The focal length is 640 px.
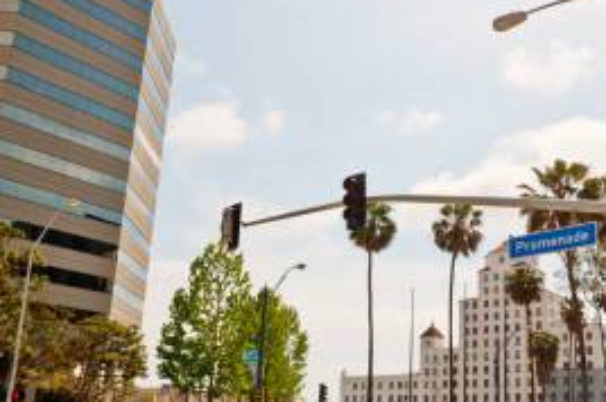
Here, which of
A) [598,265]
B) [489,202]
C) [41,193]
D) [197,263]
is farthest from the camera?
[41,193]

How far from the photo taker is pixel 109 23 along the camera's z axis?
242 ft

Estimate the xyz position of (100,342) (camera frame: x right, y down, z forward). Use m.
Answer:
(-15.71, 11.63, 54.09)

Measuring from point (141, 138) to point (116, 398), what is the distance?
28.4m

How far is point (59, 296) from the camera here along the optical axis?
6242 cm

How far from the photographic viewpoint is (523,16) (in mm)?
10558

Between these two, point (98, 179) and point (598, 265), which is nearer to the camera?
point (598, 265)

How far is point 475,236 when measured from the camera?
4912 cm

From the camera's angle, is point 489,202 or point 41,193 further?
point 41,193

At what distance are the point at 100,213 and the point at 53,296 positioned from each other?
32.0ft

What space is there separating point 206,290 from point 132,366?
16.5 metres

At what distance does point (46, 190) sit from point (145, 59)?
19.8 meters

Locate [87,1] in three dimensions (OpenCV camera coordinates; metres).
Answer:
(-20.76, -19.56, 72.95)

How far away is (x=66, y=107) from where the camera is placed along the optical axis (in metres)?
67.7

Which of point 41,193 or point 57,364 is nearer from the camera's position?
point 57,364

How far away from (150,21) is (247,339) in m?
43.6

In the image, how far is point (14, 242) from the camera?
196 feet

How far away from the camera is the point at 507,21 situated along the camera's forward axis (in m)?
10.6

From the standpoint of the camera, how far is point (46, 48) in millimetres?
68262

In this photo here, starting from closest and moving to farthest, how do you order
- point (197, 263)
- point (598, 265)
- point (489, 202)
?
1. point (489, 202)
2. point (598, 265)
3. point (197, 263)

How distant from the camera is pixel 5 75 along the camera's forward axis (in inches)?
2553

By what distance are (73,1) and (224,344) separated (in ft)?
141

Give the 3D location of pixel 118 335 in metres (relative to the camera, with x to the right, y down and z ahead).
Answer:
(-14.98, 11.62, 56.55)
